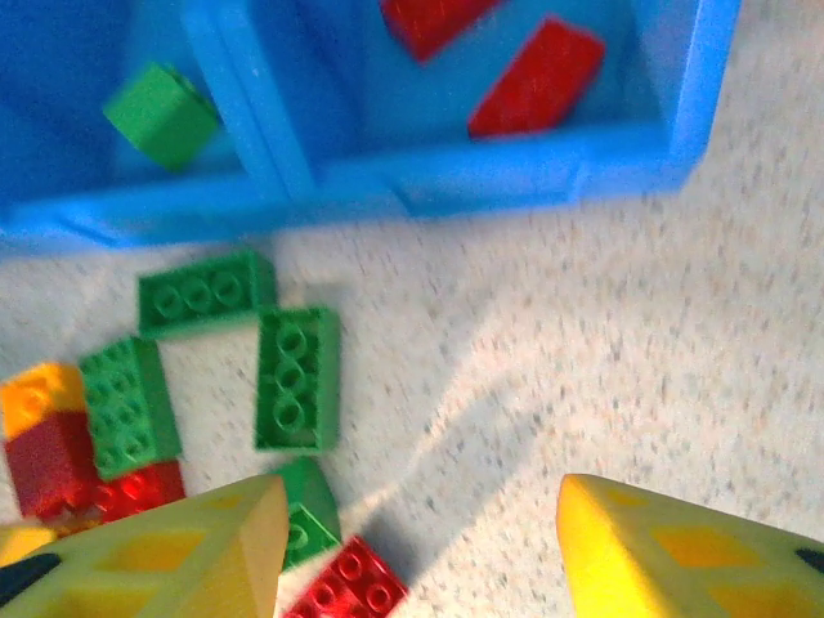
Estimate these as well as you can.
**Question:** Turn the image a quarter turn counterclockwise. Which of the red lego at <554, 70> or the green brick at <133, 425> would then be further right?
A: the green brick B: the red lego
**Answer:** A

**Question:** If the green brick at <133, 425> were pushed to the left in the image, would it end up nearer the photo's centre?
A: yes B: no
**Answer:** B

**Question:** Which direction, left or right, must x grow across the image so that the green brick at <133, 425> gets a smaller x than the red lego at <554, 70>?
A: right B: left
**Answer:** A

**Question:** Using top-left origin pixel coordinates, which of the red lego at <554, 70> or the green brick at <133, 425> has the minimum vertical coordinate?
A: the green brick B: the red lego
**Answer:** B

